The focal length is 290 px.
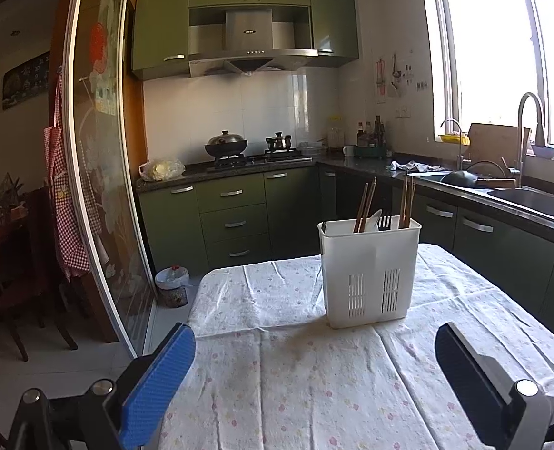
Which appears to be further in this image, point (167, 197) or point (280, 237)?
point (280, 237)

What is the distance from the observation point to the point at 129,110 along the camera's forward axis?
71.80 inches

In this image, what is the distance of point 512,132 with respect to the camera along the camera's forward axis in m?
1.00

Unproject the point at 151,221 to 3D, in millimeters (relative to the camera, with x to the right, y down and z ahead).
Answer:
(-850, -31, 1855)

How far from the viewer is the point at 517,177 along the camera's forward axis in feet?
2.93

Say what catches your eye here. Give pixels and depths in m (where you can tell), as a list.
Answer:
- white slotted utensil caddy (368,270): 0.388 m
- wok (227,143): 2.008 m
- sliding glass door (98,172)
- floral cloth (317,410): 0.282 m

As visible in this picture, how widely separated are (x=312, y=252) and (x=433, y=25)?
186.3 cm

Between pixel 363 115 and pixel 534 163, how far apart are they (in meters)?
1.46

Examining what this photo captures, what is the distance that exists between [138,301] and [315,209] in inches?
53.16

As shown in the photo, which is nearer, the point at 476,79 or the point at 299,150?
the point at 476,79

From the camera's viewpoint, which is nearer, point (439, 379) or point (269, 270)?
point (439, 379)

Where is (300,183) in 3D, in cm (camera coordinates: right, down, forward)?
(15.8, -28.9, 203.6)

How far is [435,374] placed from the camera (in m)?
0.30

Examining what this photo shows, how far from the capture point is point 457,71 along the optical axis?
1350 millimetres

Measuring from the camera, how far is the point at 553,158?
805 mm

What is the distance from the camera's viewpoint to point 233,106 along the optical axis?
2.28 meters

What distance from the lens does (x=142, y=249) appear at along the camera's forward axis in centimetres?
180.7

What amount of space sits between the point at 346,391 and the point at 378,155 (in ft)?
6.38
